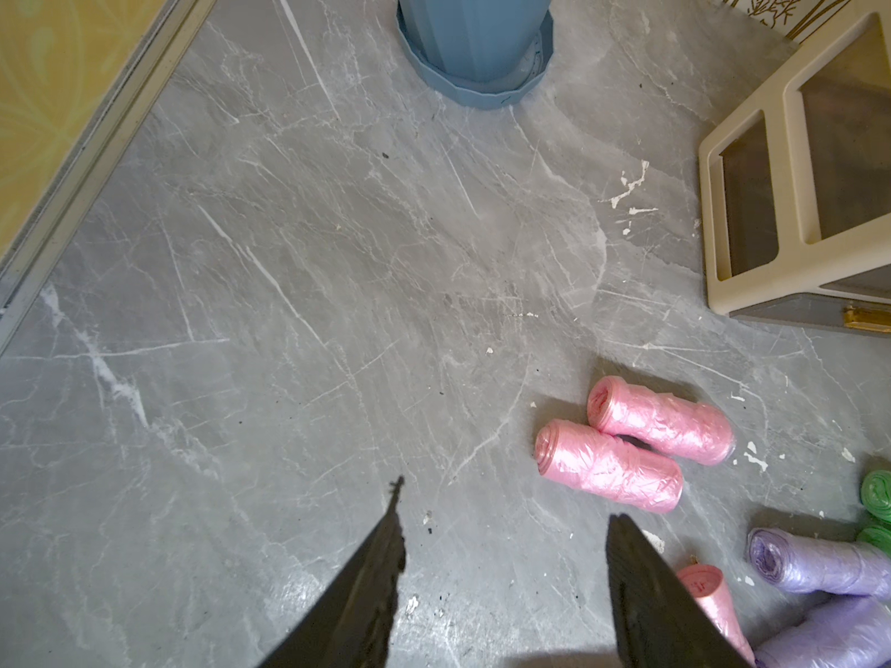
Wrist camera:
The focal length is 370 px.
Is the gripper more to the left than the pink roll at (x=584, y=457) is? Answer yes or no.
Yes
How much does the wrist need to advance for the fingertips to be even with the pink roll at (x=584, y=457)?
120 mm
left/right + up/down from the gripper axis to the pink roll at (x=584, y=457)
55 mm right, 96 mm down
